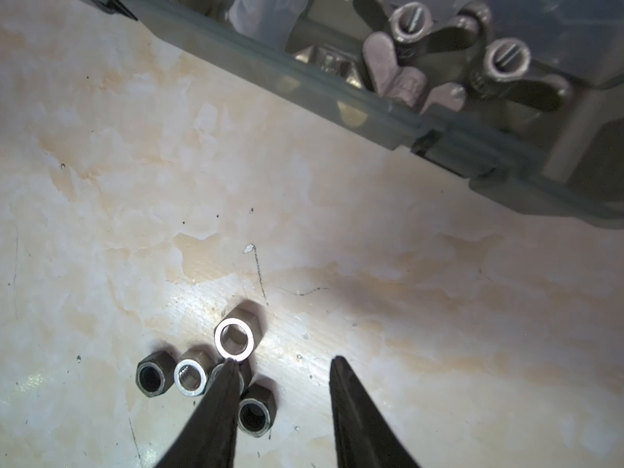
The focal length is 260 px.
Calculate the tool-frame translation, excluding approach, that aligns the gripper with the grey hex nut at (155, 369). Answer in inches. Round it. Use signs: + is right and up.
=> (-3, -2)
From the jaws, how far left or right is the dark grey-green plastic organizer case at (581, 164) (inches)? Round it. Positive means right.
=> 5
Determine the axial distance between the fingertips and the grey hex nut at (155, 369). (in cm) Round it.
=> 4
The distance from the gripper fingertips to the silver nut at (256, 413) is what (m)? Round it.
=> 0.08
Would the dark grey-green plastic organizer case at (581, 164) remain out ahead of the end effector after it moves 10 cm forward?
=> No.
